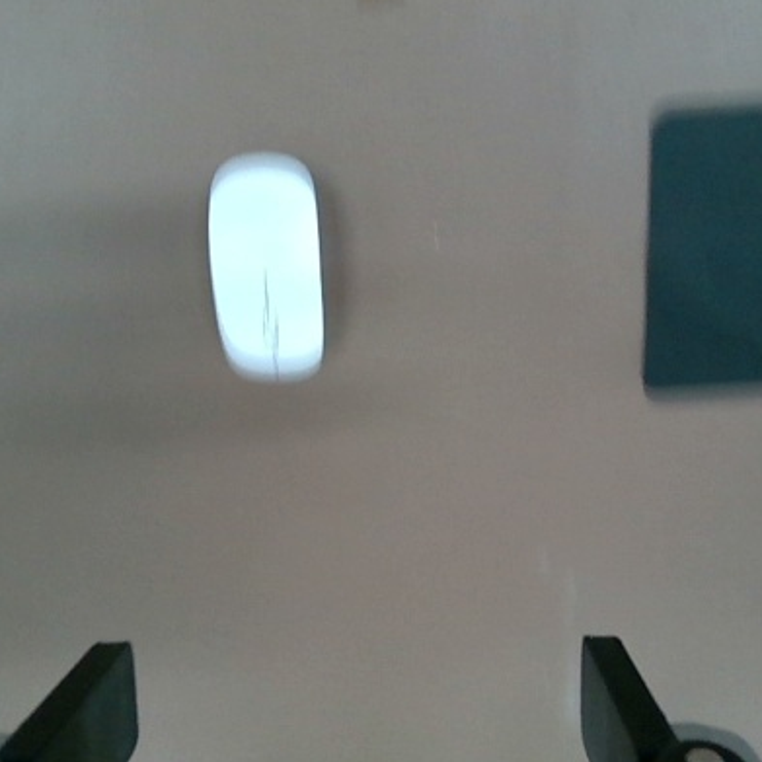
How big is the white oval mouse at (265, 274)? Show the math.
Real size ≈ 12.3 cm
Endpoints: (259, 152), (271, 378)
Apparent size = sqrt((271 - 259)^2 + (378 - 152)^2) = 226 px
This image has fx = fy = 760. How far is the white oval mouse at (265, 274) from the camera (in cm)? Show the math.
Depth = focal length * real size / apparent size = 760 * 12.3 / 226 = 41.4 cm
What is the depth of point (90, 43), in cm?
36.8
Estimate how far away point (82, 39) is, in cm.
36.8
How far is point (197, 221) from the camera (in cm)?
39.9
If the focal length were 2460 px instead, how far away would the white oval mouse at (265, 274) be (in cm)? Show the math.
Depth = focal length * real size / apparent size = 2460 * 12.3 / 226 = 133.9 cm
